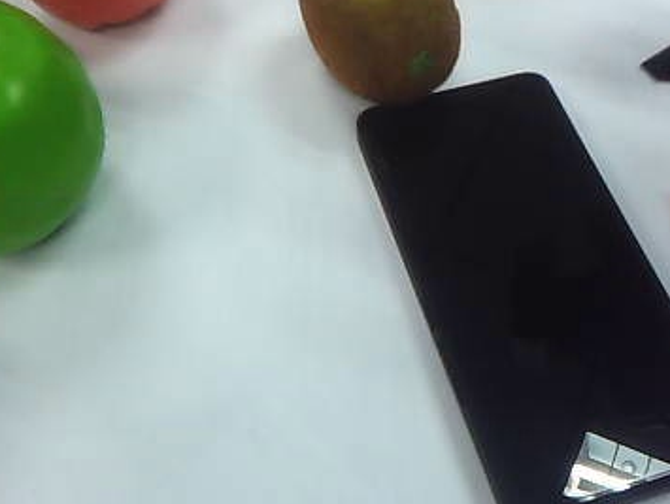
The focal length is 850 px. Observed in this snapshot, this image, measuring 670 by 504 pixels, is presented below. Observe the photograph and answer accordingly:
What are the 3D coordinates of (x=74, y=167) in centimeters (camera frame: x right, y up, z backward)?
(-8.4, 2.7, -28.4)

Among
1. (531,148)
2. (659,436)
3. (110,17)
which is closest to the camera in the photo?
(659,436)

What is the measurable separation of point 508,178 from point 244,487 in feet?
0.471

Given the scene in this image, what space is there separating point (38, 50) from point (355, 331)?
13.4 centimetres

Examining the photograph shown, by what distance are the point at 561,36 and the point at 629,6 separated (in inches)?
1.46

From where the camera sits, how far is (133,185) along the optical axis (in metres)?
0.326

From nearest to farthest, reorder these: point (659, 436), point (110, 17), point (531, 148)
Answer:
point (659, 436)
point (531, 148)
point (110, 17)

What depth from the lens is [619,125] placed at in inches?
13.29

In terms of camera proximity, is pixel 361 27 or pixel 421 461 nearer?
pixel 421 461

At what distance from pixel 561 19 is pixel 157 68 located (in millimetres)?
173

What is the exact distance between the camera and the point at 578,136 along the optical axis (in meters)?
0.321

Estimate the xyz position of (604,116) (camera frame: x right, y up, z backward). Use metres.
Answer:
(0.108, 0.055, -0.340)

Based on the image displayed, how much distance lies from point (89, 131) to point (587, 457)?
19.0 centimetres

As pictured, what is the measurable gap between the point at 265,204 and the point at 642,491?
0.163 metres

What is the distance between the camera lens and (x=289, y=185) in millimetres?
324

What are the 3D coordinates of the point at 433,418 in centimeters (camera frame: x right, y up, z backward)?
(3.2, -5.4, -27.5)

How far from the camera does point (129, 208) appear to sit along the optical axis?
320 millimetres

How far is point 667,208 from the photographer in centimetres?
31.6

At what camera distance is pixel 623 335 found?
0.278 metres

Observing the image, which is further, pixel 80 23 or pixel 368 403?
pixel 80 23

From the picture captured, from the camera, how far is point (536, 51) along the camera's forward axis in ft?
1.177

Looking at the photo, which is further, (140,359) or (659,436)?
(140,359)

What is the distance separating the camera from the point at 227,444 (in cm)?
27.2
